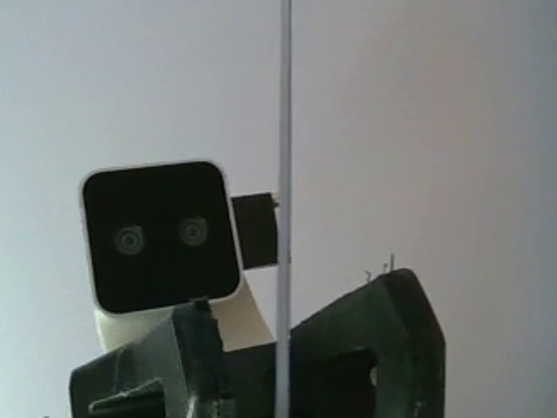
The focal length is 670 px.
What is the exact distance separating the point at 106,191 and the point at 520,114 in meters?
0.571

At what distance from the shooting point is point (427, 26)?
0.662 m

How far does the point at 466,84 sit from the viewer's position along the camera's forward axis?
66.6 centimetres

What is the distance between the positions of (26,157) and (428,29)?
402mm

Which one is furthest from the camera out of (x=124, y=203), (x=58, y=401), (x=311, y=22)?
(x=311, y=22)

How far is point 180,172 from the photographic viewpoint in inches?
7.72

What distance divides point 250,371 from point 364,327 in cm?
5.5

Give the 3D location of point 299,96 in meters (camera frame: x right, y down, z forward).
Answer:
(0.020, -0.108, 0.646)

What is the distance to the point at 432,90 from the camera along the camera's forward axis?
2.171 feet

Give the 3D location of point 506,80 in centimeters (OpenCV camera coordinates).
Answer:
(22.9, -12.8, 67.0)

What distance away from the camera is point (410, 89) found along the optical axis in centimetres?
65.9

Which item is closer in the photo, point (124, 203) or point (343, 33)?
point (124, 203)

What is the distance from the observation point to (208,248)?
19.3cm

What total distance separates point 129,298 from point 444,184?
522 mm

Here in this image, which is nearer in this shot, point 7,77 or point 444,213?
point 7,77

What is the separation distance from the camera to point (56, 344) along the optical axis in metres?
0.606

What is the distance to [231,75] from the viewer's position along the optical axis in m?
0.637

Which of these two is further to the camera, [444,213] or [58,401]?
[444,213]

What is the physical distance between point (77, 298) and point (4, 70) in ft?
0.709

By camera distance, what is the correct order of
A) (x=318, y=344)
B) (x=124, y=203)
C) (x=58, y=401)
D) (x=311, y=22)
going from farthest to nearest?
(x=311, y=22), (x=58, y=401), (x=124, y=203), (x=318, y=344)

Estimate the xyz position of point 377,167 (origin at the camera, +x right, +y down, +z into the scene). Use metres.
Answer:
(0.097, -0.040, 0.655)

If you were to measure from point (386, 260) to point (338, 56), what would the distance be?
0.668 ft

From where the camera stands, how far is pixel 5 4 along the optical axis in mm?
605
